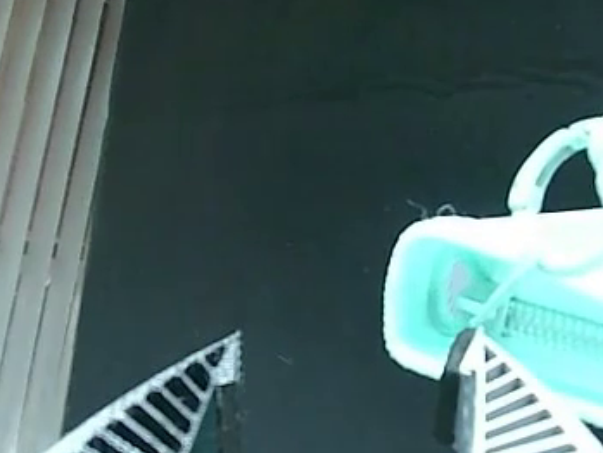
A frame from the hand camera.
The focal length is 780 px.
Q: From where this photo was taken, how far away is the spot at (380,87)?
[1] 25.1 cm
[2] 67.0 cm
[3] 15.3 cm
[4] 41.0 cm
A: 4
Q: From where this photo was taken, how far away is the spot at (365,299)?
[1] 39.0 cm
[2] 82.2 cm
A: 1
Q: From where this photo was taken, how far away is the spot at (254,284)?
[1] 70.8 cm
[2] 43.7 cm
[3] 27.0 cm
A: 2
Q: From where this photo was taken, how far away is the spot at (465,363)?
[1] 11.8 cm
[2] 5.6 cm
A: 1
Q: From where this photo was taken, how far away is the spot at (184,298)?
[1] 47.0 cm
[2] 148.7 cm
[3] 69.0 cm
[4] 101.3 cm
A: 1
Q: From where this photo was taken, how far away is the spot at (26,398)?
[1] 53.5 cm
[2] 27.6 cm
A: 1
